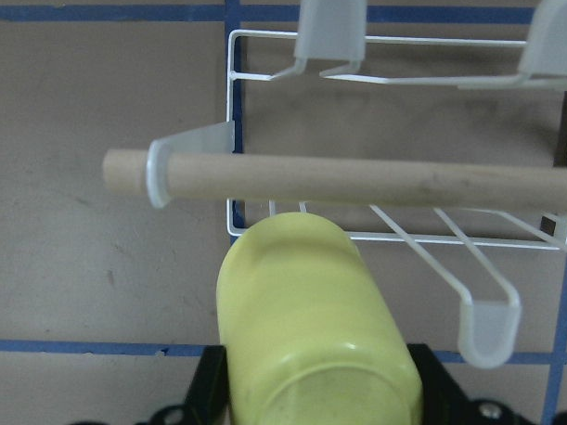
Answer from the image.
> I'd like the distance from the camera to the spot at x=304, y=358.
0.112 meters
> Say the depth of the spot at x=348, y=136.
0.287 meters
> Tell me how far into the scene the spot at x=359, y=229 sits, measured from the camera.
0.302 meters
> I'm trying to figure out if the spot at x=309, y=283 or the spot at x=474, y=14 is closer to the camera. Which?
the spot at x=309, y=283
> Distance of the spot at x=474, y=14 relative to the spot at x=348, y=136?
0.107 meters
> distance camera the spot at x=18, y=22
0.276 meters
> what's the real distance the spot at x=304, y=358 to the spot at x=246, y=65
0.215 meters
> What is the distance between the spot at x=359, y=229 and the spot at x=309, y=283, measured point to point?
0.171 meters
